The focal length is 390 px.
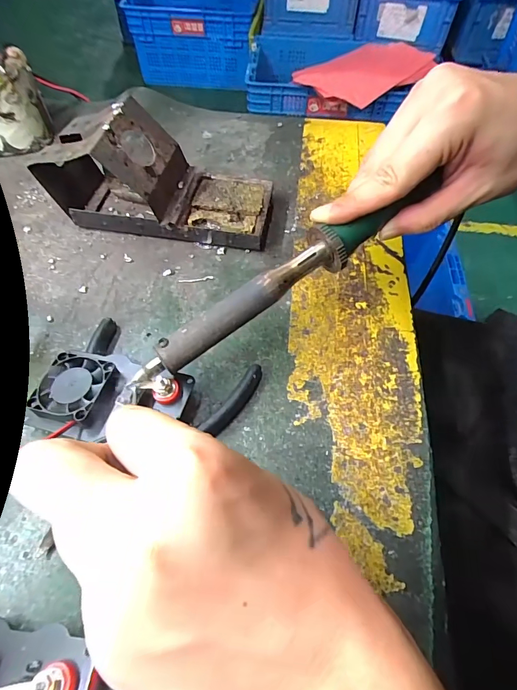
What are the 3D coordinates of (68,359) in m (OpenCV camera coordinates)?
(-0.117, 0.009, 0.242)

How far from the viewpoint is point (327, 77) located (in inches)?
50.26

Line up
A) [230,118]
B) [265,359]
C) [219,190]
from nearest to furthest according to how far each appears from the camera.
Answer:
1. [265,359]
2. [219,190]
3. [230,118]

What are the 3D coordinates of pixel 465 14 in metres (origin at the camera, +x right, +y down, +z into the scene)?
(0.752, -1.203, 1.432)

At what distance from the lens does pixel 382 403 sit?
0.255 meters

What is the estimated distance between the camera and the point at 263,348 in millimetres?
279

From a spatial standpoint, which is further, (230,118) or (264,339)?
(230,118)

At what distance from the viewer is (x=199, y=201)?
332 millimetres

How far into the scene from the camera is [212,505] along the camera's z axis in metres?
0.114

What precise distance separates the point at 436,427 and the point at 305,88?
1322 mm

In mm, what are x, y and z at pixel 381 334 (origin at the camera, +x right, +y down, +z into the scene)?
(89, -7, 284)

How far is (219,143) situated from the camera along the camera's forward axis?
1.354ft

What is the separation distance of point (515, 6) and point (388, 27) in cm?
41.9

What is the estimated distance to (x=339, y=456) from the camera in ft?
0.774

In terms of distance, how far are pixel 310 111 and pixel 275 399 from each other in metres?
1.421

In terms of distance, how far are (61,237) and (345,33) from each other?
163.9 centimetres

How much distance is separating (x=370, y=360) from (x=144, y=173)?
0.214 metres

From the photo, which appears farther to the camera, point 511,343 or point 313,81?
point 313,81

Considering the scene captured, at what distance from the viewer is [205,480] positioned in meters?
0.116

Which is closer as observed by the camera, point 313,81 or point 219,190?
point 219,190

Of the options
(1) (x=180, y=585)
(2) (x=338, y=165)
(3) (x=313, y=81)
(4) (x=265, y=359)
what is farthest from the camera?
(3) (x=313, y=81)

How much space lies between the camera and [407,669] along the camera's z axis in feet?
0.399

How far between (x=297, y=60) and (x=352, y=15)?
0.233 metres
